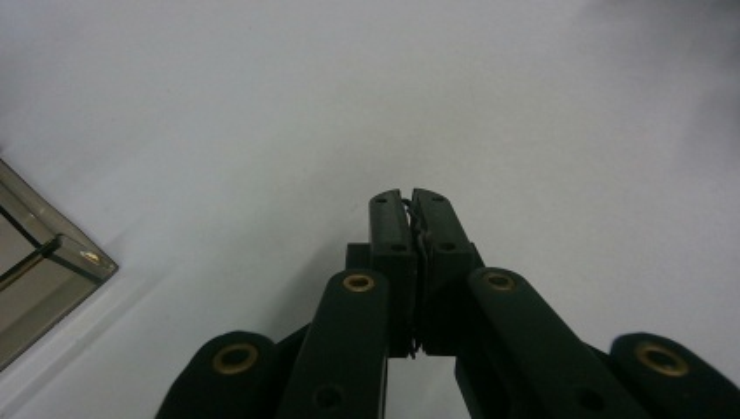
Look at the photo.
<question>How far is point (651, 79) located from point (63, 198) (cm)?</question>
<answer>27.0 cm</answer>
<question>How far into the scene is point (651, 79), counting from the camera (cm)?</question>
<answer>18.9 cm</answer>
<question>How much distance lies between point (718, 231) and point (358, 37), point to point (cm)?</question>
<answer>18.0 cm</answer>
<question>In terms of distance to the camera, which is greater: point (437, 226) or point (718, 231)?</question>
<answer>point (718, 231)</answer>
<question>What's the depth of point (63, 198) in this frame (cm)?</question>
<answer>14.4 cm</answer>
